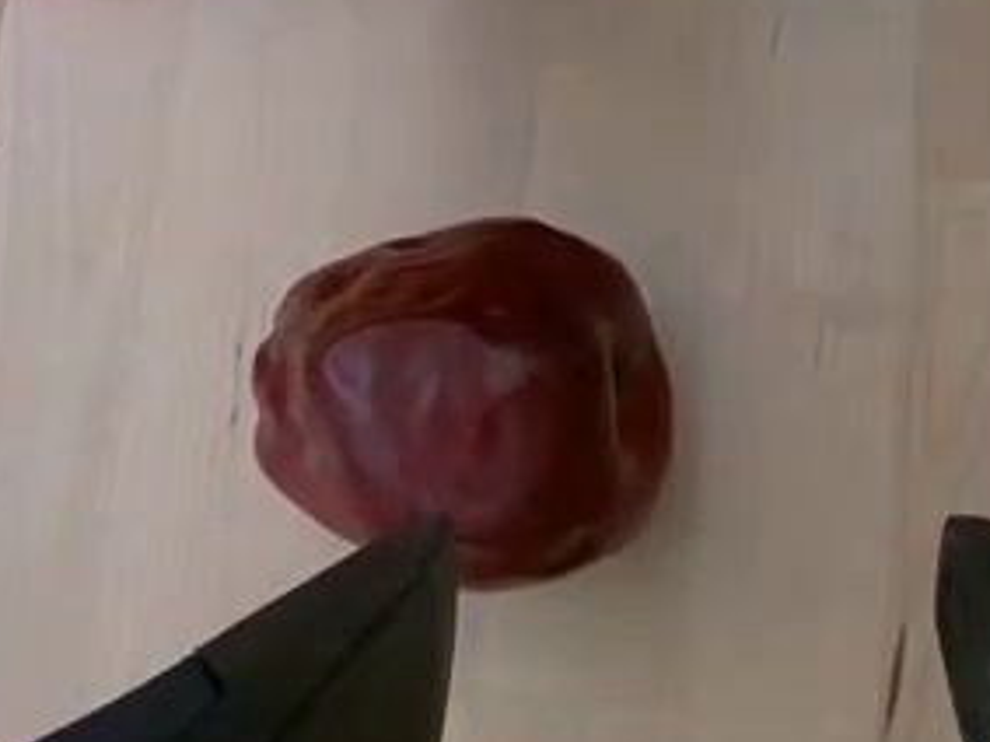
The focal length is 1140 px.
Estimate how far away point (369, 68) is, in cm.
28.8
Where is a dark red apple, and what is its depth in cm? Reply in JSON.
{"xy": [463, 393], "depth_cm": 20.3}
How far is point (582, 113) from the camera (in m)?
0.28
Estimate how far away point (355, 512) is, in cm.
21.8
